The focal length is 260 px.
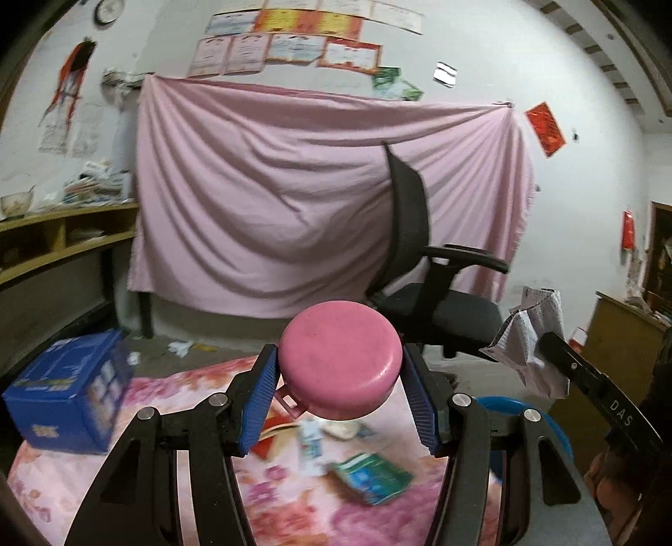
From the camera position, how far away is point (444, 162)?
101.8 cm

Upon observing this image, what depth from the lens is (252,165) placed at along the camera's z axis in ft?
3.027

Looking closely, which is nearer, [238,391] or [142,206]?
[238,391]

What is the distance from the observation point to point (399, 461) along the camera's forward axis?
0.766ft

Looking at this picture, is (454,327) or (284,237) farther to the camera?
(284,237)

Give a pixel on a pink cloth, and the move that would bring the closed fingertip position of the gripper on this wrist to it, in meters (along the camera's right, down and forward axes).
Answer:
(273, 209), offset (-0.256, -0.331, 0.858)

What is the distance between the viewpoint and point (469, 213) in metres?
1.101

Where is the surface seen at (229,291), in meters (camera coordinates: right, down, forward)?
(-0.465, 0.035, 1.042)

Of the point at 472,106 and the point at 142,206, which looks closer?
the point at 142,206

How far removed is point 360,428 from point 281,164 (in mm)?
960

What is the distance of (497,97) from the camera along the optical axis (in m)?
0.946

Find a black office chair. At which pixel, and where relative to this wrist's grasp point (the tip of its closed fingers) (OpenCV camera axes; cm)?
(437, 285), offset (24.0, -2.9, 45.9)

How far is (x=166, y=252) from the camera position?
938 mm

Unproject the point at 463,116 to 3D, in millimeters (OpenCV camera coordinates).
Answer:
(615, -816, 952)

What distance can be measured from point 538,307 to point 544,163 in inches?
64.15

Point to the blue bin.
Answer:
[561,438]

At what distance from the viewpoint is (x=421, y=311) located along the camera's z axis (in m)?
0.618

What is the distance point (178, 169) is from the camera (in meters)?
0.870

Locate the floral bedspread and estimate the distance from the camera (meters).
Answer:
(176, 390), 0.282 meters

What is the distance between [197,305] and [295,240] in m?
0.524

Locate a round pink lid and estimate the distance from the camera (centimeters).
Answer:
[338, 358], 9.8 centimeters

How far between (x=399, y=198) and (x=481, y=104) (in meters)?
0.969

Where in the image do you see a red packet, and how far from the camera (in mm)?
(273, 440), 243 mm
